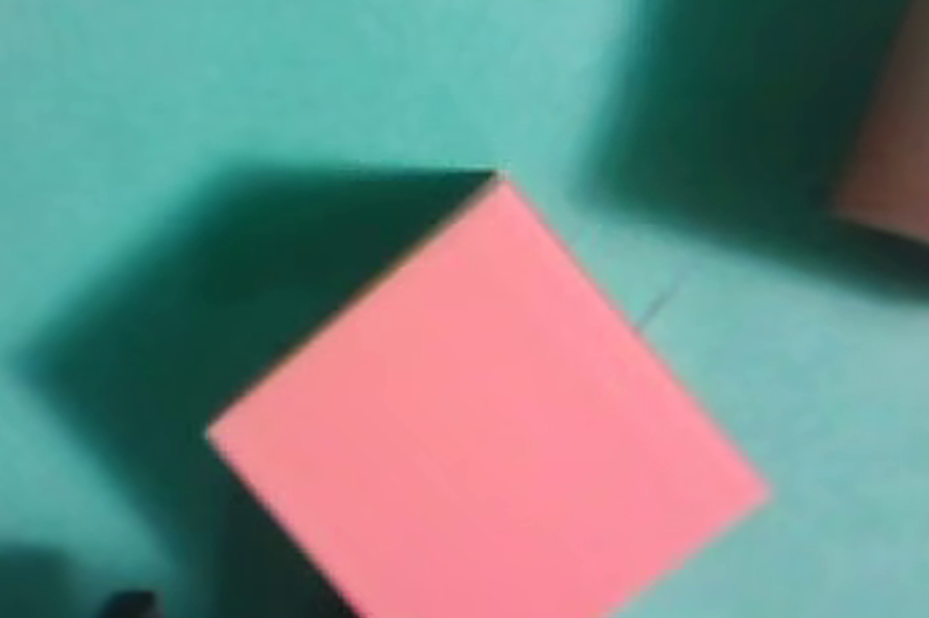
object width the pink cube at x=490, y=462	2.9 centimeters
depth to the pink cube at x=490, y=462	9.9 centimeters
